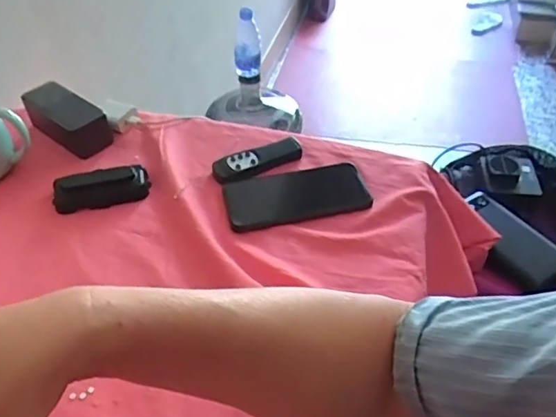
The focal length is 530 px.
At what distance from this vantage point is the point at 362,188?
625 mm

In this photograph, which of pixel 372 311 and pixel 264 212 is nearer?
pixel 372 311

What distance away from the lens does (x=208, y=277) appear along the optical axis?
524mm

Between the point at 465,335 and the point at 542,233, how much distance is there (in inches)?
17.16

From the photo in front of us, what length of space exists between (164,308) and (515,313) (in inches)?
8.29

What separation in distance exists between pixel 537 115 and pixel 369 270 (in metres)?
2.147

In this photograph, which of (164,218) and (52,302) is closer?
(52,302)

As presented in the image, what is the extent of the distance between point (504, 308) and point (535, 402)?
70 millimetres

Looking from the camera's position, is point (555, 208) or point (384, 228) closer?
point (384, 228)

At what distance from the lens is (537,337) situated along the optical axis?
29.5cm

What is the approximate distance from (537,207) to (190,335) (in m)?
0.602

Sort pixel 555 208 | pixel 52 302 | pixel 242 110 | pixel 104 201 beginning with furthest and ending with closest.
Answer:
pixel 242 110, pixel 555 208, pixel 104 201, pixel 52 302

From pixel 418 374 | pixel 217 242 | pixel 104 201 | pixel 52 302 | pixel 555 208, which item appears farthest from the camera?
pixel 555 208

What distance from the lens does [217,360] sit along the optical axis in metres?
0.312

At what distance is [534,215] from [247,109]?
2.898ft

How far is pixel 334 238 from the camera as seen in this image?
56.8cm

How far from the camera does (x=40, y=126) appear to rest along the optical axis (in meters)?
0.719

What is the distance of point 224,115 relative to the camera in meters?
1.410

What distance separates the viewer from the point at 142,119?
2.354ft

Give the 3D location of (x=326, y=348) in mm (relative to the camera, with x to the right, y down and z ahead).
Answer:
(32, 92, 346)

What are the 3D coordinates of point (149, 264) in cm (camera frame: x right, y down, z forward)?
(-13.5, 5.9, 55.1)

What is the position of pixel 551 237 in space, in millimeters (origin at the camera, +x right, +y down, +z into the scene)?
(355, 37, 688)

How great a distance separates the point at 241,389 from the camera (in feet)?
1.101
